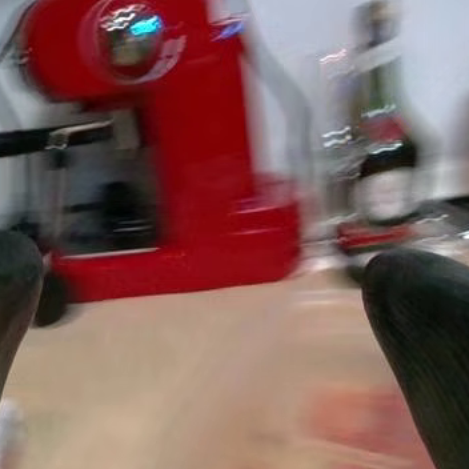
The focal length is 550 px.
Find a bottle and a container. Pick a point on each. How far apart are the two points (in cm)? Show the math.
Bottle: at (385, 200), depth ≈ 57.9 cm
Container: at (293, 440), depth ≈ 26.4 cm
Gap across the image ≈ 21.6 cm
Depth gap = 57.9 − 26.4 = 31.5 cm
Straight-line distance = √(gap across the image² + depth gap²) = √(21.6² + 31.5²) = 38.2 cm
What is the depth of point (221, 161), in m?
0.484
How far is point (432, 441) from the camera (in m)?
0.078
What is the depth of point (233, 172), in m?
0.487
